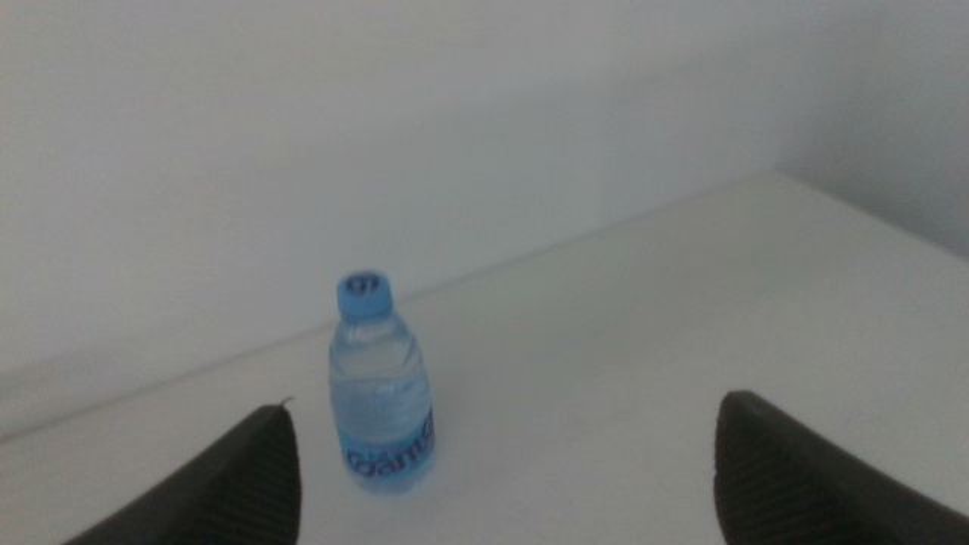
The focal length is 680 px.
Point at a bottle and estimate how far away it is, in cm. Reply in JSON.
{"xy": [379, 377], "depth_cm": 40.6}
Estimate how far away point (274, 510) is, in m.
0.10
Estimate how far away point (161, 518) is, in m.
0.08
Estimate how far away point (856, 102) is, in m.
0.84
